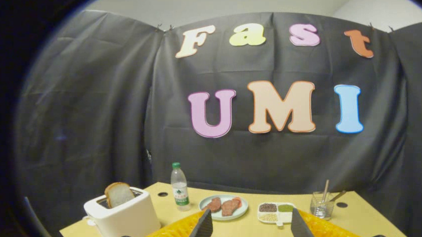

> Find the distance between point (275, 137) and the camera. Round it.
33 inches
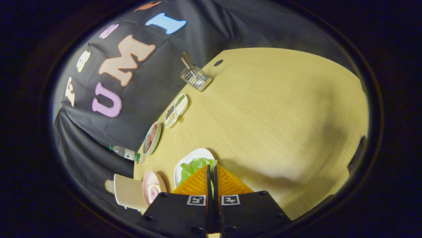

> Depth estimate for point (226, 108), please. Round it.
10 inches
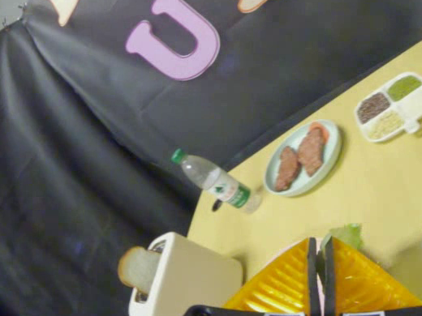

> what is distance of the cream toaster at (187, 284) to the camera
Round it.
15 inches
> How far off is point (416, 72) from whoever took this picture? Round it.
16 inches
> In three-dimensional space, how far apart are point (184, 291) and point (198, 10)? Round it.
31 inches
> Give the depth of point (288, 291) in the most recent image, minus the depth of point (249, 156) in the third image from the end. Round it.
-31 inches
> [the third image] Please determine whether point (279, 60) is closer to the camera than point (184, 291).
No
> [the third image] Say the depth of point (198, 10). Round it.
27 inches
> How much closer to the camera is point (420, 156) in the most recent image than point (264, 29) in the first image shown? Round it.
27 inches
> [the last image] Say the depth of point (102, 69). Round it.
37 inches
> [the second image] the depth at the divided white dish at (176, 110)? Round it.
17 inches
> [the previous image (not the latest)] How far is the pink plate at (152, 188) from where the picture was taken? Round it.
11 inches
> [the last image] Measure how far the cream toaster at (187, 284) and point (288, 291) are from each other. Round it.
14 inches
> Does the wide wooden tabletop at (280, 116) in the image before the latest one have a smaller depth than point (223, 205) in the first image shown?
Yes
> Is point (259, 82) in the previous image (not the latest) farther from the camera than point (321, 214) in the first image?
No
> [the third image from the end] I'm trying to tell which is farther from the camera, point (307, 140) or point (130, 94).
Point (130, 94)
